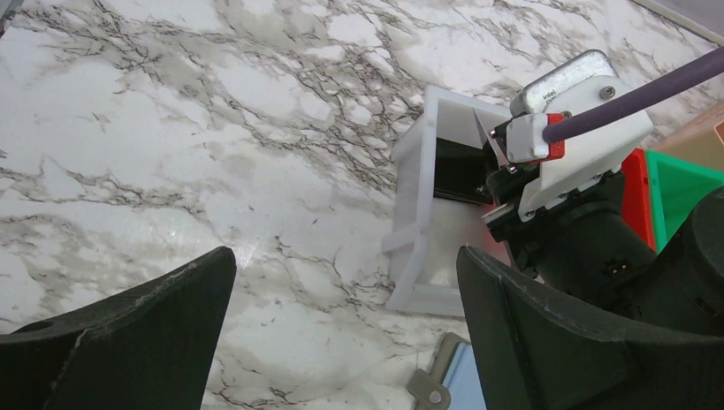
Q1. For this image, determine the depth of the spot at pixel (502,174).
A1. I'd say 0.224 m.

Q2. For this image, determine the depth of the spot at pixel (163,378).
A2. I'd say 0.094 m.

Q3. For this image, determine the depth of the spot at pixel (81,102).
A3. I'd say 0.306 m.

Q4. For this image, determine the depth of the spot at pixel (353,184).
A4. I'd say 0.359 m.

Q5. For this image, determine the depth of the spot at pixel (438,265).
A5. I'd say 0.362 m.

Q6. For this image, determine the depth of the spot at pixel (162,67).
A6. I'd say 0.332 m.

